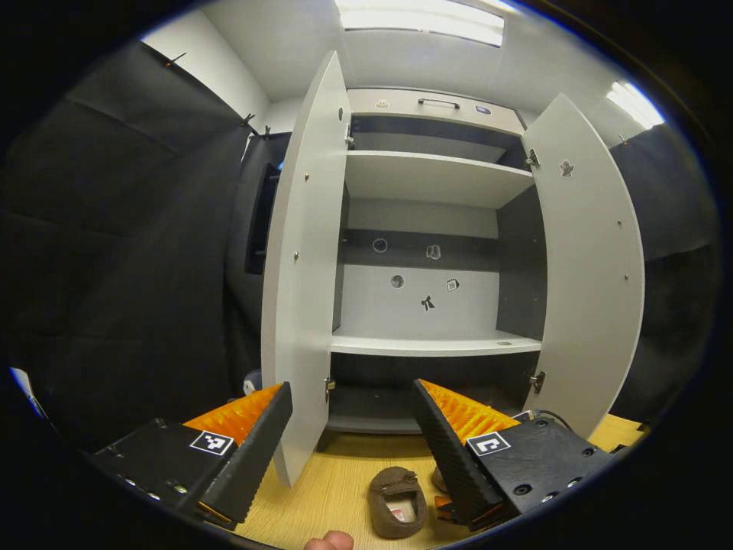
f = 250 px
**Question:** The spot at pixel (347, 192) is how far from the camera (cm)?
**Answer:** 62.5

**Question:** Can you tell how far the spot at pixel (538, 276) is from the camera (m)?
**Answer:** 0.437

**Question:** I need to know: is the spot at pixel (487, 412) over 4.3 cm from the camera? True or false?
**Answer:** True

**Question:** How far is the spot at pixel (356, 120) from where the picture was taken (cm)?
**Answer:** 49.6

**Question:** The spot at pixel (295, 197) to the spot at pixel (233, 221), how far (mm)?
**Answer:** 845

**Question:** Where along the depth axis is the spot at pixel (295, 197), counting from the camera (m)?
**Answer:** 0.196

